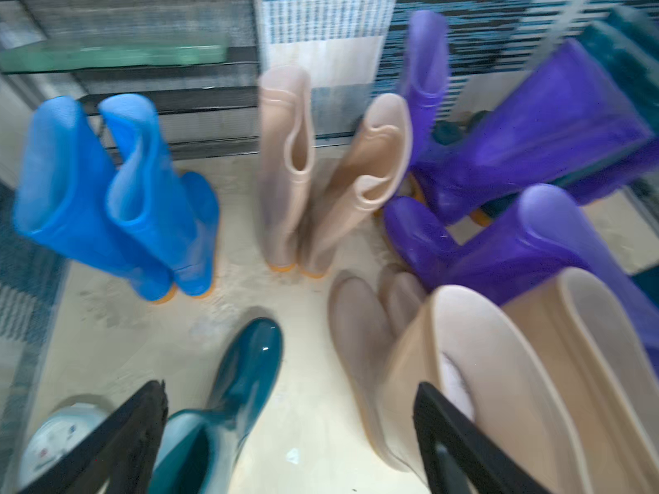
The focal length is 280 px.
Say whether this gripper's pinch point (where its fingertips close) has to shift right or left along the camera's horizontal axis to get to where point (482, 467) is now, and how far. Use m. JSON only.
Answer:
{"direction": "right", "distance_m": 0.050}

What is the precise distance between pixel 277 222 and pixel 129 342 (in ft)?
1.01

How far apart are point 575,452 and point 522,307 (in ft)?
0.32

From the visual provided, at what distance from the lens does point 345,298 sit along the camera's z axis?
459mm

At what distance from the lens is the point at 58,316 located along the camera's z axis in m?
0.41

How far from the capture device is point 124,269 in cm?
30.1

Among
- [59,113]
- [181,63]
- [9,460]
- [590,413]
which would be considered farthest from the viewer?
[9,460]

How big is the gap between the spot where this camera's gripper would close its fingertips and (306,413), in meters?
0.35

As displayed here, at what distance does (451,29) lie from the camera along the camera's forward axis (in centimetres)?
52.7

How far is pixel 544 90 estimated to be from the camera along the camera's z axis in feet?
1.31

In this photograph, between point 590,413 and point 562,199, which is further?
point 562,199

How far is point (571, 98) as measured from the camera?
386 mm

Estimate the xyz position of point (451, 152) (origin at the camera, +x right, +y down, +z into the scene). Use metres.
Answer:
(0.202, -0.153, 0.504)

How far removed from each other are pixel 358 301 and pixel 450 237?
0.18 meters

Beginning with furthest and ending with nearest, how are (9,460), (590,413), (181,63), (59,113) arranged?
(9,460)
(181,63)
(59,113)
(590,413)

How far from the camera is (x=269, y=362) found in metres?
0.39

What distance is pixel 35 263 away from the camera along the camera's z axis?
410 millimetres

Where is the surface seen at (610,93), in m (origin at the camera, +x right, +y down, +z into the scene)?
(0.325, -0.170, 0.372)

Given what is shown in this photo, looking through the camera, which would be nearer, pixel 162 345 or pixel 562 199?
pixel 562 199

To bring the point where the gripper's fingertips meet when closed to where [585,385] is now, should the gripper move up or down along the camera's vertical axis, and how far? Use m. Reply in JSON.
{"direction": "down", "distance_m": 0.039}

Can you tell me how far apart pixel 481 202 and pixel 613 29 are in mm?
241

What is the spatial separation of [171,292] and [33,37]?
40.7 centimetres

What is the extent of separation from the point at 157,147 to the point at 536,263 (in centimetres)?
35.6

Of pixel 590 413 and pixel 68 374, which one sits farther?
pixel 68 374

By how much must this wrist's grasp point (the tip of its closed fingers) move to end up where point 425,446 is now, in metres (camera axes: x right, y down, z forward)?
(0.045, 0.014, 0.004)

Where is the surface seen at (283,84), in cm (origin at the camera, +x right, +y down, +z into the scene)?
(-5.3, -16.9, 29.8)

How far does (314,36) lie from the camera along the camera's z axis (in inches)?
18.45
